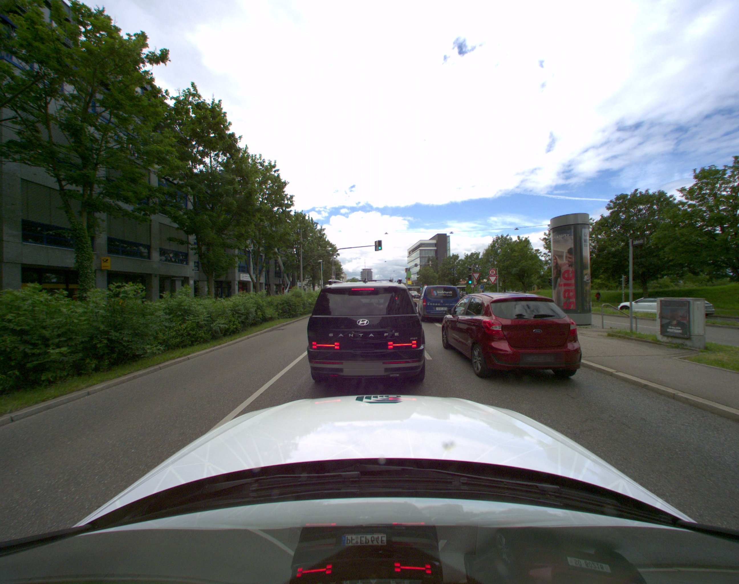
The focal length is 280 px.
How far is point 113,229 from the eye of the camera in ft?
53.8

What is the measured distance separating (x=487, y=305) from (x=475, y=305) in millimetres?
889

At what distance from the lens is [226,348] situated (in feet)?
28.2

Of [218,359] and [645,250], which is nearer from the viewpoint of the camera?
[218,359]

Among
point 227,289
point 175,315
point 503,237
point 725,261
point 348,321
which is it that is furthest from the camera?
point 503,237

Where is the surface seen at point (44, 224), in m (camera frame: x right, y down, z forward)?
(-15.47, -3.05, 12.95)

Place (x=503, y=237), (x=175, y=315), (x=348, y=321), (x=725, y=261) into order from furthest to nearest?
(x=503, y=237) → (x=725, y=261) → (x=175, y=315) → (x=348, y=321)

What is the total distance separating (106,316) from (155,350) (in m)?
1.15

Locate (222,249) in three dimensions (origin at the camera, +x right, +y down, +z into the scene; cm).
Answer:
(-1017, -266, 1848)

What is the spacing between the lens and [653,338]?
23.9 feet

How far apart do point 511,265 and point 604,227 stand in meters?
14.4

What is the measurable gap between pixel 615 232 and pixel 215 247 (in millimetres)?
40045

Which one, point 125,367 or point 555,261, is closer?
point 125,367

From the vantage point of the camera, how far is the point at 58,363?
467 cm

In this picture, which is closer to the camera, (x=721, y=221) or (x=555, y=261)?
(x=555, y=261)

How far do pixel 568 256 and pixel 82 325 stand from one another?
15662mm

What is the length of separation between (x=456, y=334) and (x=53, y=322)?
7548 millimetres

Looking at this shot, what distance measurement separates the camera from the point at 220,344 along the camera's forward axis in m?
8.90

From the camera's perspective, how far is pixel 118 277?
22.1 meters

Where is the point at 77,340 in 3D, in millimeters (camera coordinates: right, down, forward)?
(-5409, 899, 5038)

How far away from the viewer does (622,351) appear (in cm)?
628

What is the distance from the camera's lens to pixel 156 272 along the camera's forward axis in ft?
63.9

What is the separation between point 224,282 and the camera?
37.3 metres
